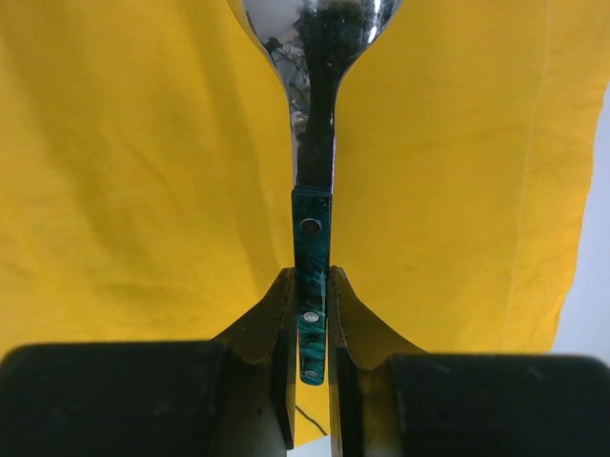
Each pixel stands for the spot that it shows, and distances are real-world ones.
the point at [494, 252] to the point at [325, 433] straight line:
0.169 m
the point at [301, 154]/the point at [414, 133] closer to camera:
the point at [301, 154]
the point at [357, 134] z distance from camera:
0.164 m
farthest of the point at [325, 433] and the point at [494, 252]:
the point at [325, 433]
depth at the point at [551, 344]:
0.283 m
